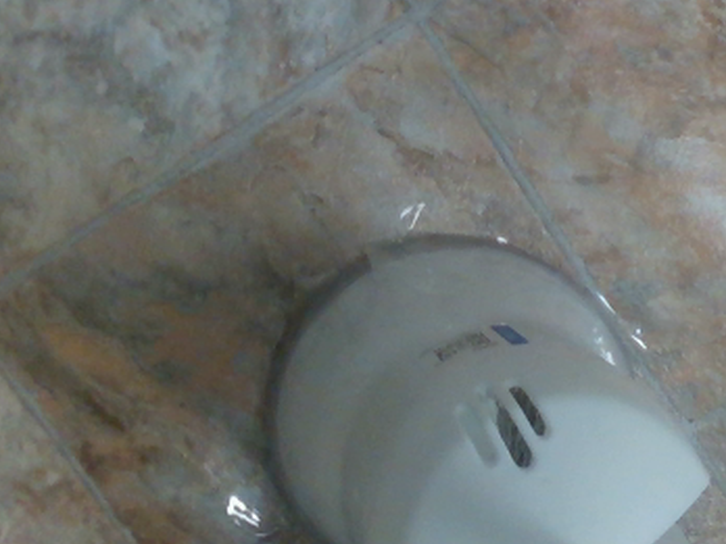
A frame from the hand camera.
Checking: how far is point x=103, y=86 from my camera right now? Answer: about 45.7 centimetres
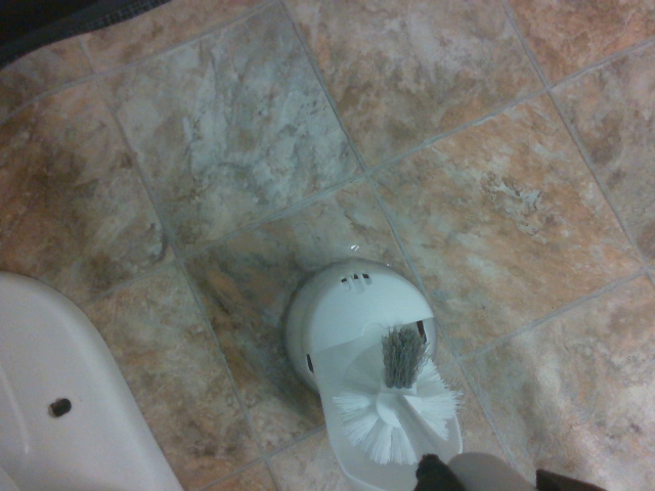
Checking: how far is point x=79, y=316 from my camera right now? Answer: about 57.2 centimetres
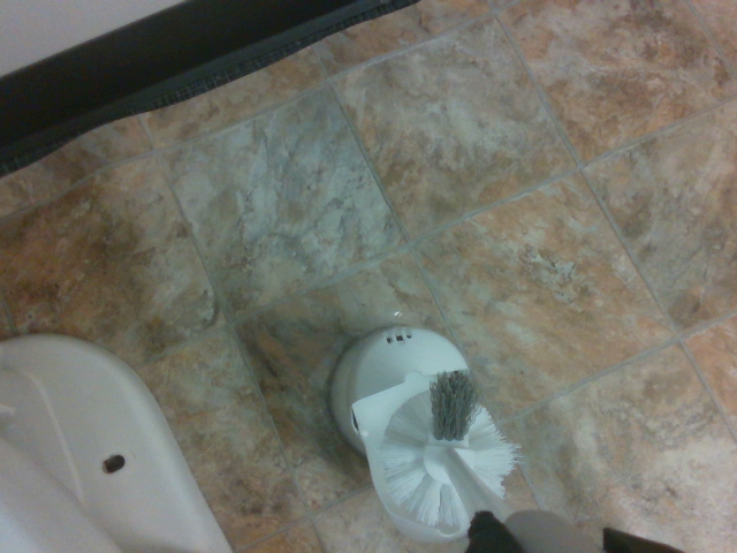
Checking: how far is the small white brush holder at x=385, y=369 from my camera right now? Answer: about 50.0 centimetres
